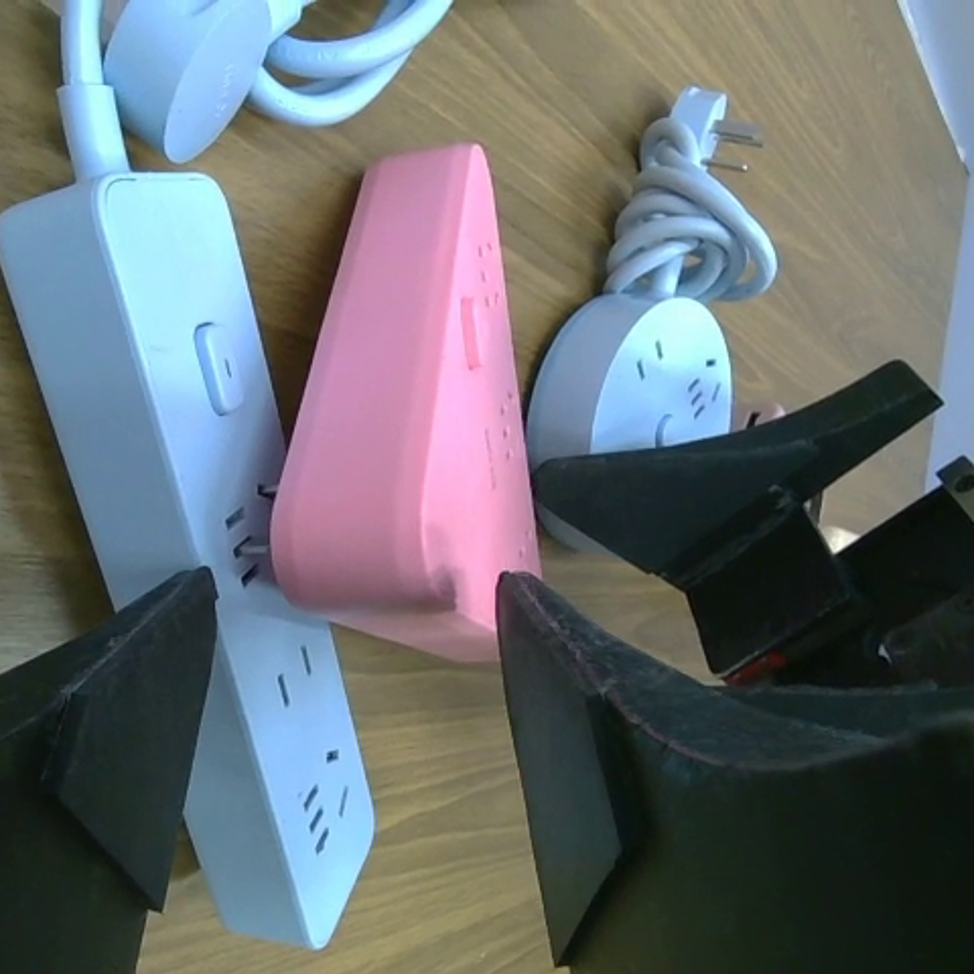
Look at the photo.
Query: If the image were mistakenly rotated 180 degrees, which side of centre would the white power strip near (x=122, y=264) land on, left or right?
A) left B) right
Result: B)
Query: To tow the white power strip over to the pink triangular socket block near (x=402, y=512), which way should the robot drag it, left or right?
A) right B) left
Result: A)
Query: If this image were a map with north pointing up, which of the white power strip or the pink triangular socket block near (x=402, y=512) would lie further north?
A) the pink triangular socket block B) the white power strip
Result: B)
